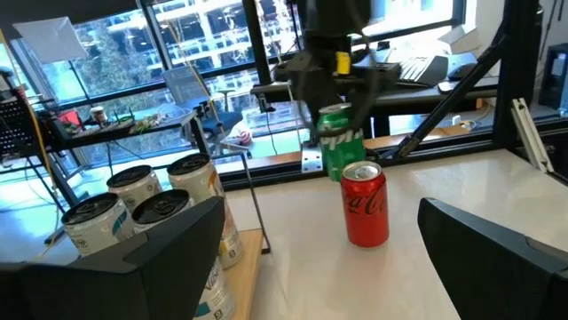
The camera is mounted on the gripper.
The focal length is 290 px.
Is the green can @ (342, 147) at a distance of more than 59 cm from the gripper's fingertips, in a straight line?
A) Yes
B) No
B
Moving the gripper left: does that take it away from the red can @ (364, 179)?
A) Yes
B) No
A
